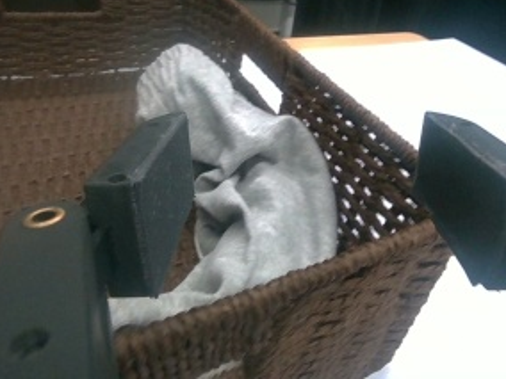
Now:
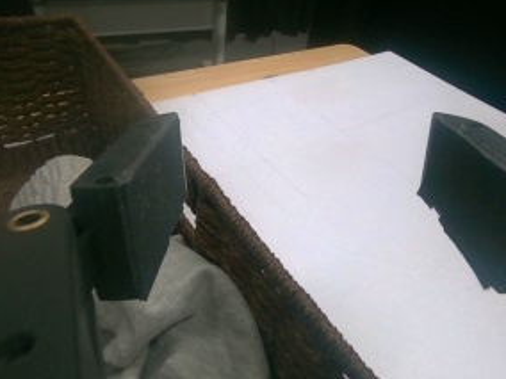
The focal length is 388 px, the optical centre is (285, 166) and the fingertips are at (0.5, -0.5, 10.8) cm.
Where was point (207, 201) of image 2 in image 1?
[296, 72]
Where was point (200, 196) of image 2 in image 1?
[289, 69]
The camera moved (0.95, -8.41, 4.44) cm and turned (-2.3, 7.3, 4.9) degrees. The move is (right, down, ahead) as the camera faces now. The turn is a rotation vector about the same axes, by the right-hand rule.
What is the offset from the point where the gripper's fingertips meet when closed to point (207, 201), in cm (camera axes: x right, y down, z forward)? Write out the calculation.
Same point in image 1: (296, 72)
Lens distortion: small
With the camera's turn undone = (296, 72) rotated by (2.3, -7.3, -4.9) degrees = (237, 56)
Shift in y = 56 − 201 = -145 px
Pixels from centre = 56 − 166 = -110 px
Depth = (focal length × move down − pixels from centre × move ahead) ÷ shift = (388 × (-8.41) − (-110) × 4.44) ÷ (-145) = (-3263.08 − (-488.4)) ÷ (-145) = -2774.68 ÷ (-145) = 19.1 cm
Right of the camera = (x − centre x) × depth ÷ focal length = (207 − 285) × 19.1 ÷ 388 = -3.8 cm
Down from the camera = (y − centre y) × depth ÷ focal length = (201 − 166) × 19.1 ÷ 388 = 1.7 cm
From the fingertips = (right, down, depth) − fingertips = (-3.8, 1.7, 19.1) − (0.5, -0.5, 10.8) = (-4.3, 2.2, 8.3) cm
Would the fingertips close on that exact spot? no
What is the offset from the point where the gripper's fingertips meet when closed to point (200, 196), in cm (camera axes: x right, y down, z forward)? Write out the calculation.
Same point in image 1: (289, 69)
Lens distortion: small
With the camera's turn undone = (289, 69) rotated by (2.3, -7.3, -4.9) degrees = (230, 54)
Shift in y = 54 − 196 = -142 px
Pixels from centre = 54 − 166 = -112 px
Depth = (focal length × move down − pixels from centre × move ahead) ÷ shift = (388 × (-8.41) − (-112) × 4.44) ÷ (-142) = (-3263.08 − (-497.28)) ÷ (-142) = -2765.8 ÷ (-142) = 19.5 cm
Right of the camera = (x − centre x) × depth ÷ focal length = (200 − 285) × 19.5 ÷ 388 = -4.3 cm
Down from the camera = (y − centre y) × depth ÷ focal length = (196 − 166) × 19.5 ÷ 388 = 1.5 cm
From the fingertips = (right, down, depth) − fingertips = (-4.3, 1.5, 19.5) − (0.5, -0.5, 10.8) = (-4.8, 2.0, 8.7) cm
Would the fingertips close on that exact spot? no
